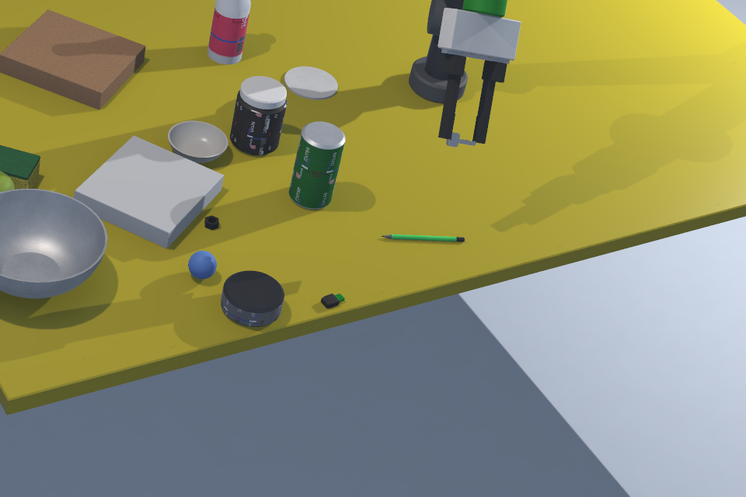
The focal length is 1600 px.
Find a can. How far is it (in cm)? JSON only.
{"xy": [316, 165], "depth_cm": 236.1}
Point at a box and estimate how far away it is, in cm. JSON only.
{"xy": [72, 59], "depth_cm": 253.2}
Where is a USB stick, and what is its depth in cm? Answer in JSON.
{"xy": [332, 300], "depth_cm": 225.7}
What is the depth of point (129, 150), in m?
2.390
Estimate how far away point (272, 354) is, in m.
3.105
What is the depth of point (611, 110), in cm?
279.9
